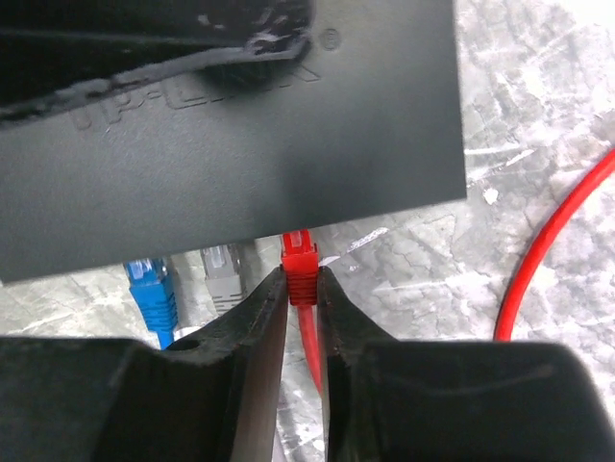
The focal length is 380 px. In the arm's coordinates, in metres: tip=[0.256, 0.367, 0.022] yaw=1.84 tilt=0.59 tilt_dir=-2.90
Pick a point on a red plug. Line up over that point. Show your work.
Red plug: pixel (300, 250)
Spot straight below the gripper: (301, 275)
Offset right in the image ≈ 0.001 m
Offset up in the image ≈ 0.013 m
Image right, in the arm's axes = (cos(yaw), sin(yaw)) = (cos(1.84), sin(1.84)) = (-0.266, 0.964)
Image up, in the arm's axes = (-sin(yaw), cos(yaw)) = (-0.964, -0.266)
Move = offset right · image right + offset up · image up = 0.001 · (-0.266, 0.964) + 0.013 · (-0.964, -0.266) = (-0.013, -0.002) m
Goal = tip + move = (0.256, 0.367) + (-0.013, -0.002) = (0.243, 0.365) m
Distance to move = √((-0.013)² + (-0.002)²) = 0.013 m
Lined up already (within 0.02 m)? 0.013 < 0.02, so yes
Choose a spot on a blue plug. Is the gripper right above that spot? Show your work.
Blue plug: pixel (152, 293)
Spot straight below the gripper: (301, 275)
Offset right in the image ≈ -0.056 m
Offset up in the image ≈ -0.003 m
Image right, in the arm's axes = (cos(yaw), sin(yaw)) = (cos(1.84), sin(1.84)) = (-0.266, 0.964)
Image up, in the arm's axes = (-sin(yaw), cos(yaw)) = (-0.964, -0.266)
Move = offset right · image right + offset up · image up = -0.056 · (-0.266, 0.964) + (-0.003) · (-0.964, -0.266) = (0.018, -0.053) m
Goal = tip + move = (0.256, 0.367) + (0.018, -0.053) = (0.274, 0.314) m
Distance to move = √(0.018² + (-0.053)²) = 0.056 m
Lined up (within 0.02 m)? 0.056 ≥ 0.02, so no
